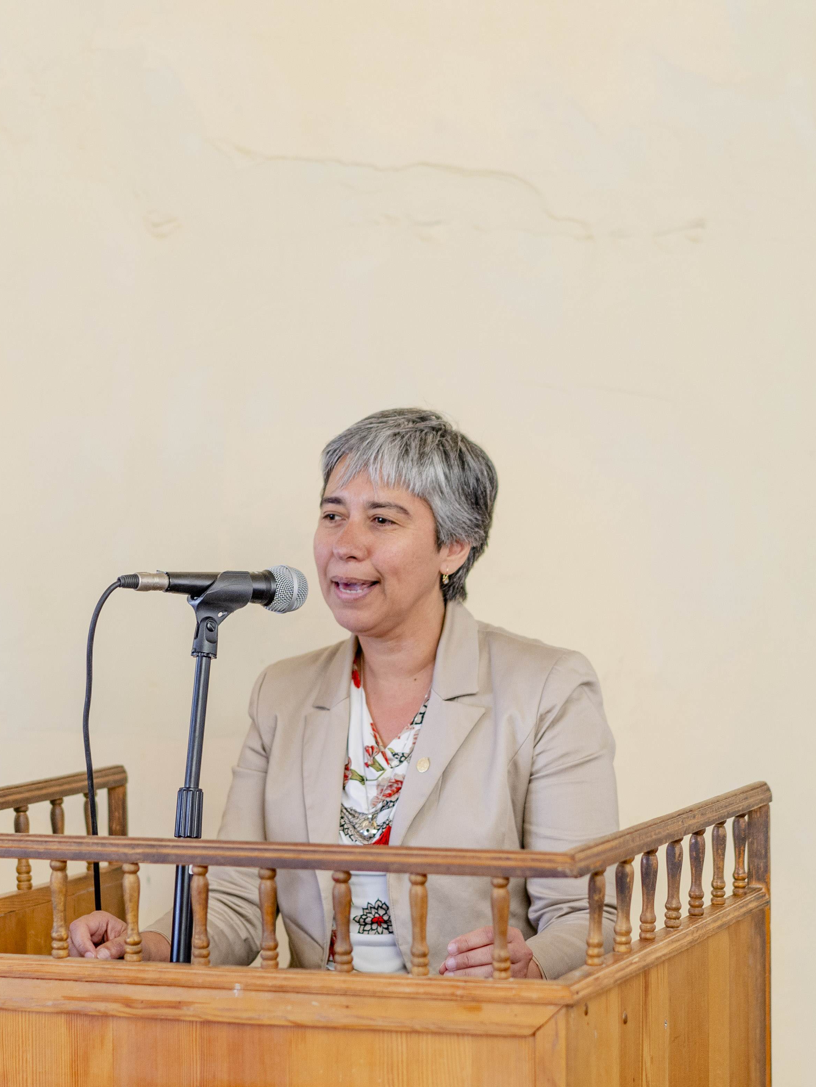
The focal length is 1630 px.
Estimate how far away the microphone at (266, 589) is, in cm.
186.7
